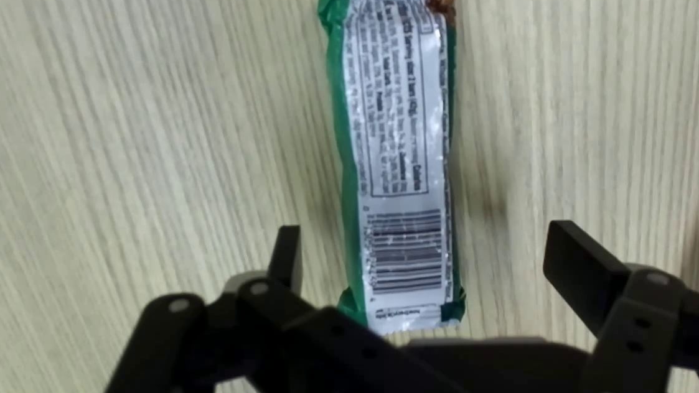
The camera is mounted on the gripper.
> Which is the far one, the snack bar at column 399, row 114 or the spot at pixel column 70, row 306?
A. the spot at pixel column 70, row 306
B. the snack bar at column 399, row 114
A.
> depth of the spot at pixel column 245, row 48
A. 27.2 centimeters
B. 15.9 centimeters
B.
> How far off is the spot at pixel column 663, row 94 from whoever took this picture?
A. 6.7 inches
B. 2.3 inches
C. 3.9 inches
A.
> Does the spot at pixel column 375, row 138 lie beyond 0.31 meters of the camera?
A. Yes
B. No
B.
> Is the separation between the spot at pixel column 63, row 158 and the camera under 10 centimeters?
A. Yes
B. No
B.
